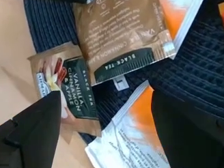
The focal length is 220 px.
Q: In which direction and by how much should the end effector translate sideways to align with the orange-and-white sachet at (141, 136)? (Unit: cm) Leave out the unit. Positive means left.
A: -2
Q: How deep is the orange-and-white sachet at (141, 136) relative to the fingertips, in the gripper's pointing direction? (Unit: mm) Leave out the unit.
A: 16
